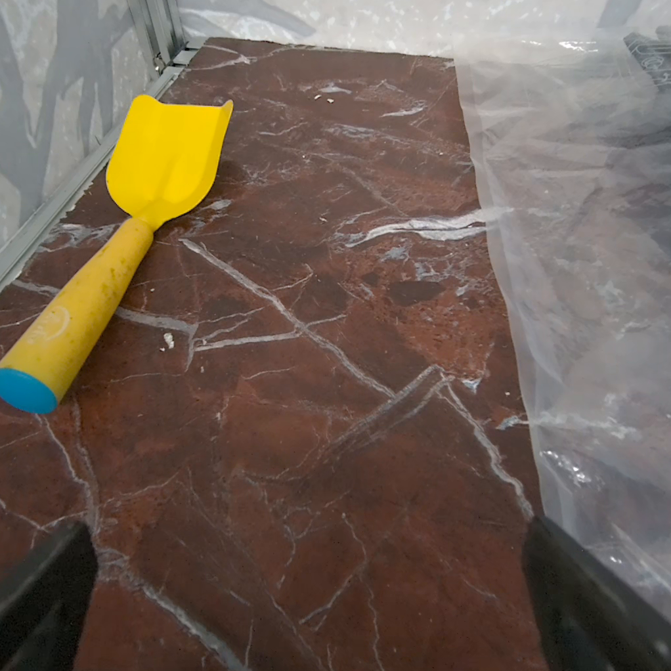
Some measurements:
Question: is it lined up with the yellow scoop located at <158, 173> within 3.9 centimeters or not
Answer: No.

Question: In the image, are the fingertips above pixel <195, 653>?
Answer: Yes.

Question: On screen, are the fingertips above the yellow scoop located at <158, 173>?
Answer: No.

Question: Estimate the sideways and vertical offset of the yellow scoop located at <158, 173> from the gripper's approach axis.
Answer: 8.7 centimeters left, 3.0 centimeters up.

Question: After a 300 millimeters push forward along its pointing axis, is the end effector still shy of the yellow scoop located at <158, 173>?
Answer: No.

